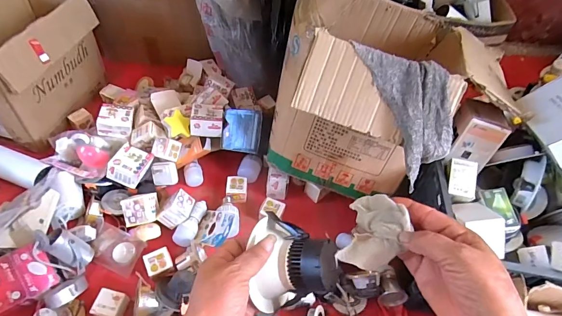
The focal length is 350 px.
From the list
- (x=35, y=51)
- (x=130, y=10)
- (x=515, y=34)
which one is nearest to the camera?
(x=35, y=51)

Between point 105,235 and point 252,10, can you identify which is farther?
point 252,10

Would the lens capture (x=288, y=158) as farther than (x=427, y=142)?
Yes

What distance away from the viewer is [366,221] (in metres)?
0.356

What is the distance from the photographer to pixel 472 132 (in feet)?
2.376

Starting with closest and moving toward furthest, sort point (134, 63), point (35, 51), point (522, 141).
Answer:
point (522, 141) < point (35, 51) < point (134, 63)

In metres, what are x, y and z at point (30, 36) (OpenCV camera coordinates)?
(-0.608, -0.294, 0.855)

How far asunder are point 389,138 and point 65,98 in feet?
3.055

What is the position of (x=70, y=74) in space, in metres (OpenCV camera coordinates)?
(-0.614, -0.243, 1.026)

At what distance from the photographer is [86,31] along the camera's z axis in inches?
40.31

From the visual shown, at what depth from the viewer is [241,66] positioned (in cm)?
112.9

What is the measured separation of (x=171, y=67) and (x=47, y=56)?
1.513 ft

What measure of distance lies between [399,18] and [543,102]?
0.483 meters

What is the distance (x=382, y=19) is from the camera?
1.067m

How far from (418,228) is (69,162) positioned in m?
0.913

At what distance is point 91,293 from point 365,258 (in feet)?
2.317

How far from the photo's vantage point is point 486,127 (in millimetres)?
703

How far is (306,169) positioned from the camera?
84.5cm

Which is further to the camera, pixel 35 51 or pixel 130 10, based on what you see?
pixel 130 10

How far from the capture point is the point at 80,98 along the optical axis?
1.102m

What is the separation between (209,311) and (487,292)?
0.217m

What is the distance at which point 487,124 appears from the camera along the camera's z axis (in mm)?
703

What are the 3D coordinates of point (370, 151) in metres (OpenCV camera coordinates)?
(0.196, -0.014, 0.770)
